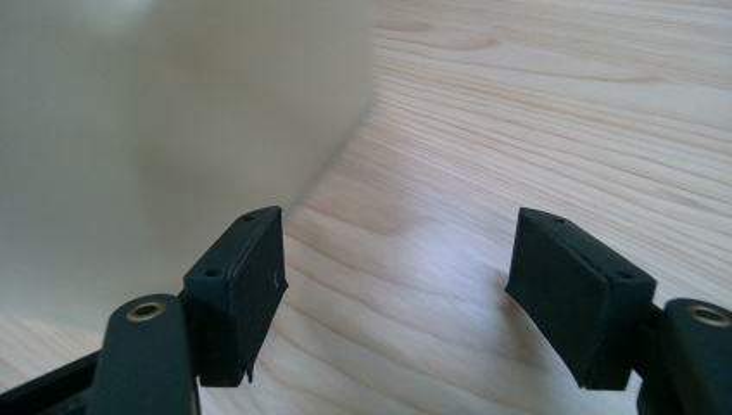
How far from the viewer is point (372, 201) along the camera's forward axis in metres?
0.132

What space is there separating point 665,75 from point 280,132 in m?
0.148

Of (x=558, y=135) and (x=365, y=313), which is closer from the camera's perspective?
(x=365, y=313)

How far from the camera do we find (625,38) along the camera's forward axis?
0.157 metres

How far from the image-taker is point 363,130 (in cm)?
15.0

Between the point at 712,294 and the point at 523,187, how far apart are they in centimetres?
5.6

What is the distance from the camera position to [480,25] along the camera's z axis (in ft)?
0.577

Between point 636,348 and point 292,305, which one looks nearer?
point 636,348

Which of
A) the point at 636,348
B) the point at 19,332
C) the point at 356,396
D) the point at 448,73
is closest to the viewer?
the point at 636,348

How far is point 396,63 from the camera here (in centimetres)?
16.9

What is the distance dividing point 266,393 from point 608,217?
0.377 feet

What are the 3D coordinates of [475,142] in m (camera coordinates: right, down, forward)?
(0.041, -0.024, 0.139)

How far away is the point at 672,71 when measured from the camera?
0.474 ft

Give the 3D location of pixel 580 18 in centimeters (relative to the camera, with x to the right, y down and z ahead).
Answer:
(9.8, -8.6, 16.9)

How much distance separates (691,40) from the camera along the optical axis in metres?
0.152

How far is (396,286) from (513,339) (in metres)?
0.036

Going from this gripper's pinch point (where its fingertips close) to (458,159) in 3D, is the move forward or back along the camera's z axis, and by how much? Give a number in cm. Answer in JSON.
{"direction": "forward", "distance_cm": 2.3}

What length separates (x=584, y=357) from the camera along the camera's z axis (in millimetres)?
68

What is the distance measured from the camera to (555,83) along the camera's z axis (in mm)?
149

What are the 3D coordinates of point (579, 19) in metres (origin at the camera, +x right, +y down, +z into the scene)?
(0.097, -0.086, 0.168)

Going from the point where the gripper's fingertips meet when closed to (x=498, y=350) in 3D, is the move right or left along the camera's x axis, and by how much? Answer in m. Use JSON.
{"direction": "right", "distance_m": 0.027}

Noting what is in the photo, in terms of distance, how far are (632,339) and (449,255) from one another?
0.186 feet

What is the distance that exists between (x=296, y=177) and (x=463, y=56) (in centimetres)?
9.6

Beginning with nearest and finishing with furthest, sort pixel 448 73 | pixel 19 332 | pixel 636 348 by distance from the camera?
1. pixel 636 348
2. pixel 19 332
3. pixel 448 73

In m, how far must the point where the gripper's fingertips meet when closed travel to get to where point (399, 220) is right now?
0.015

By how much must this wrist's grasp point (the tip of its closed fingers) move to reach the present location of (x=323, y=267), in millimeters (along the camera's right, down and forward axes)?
(-22, 11, 8)

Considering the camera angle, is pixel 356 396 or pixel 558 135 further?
pixel 558 135
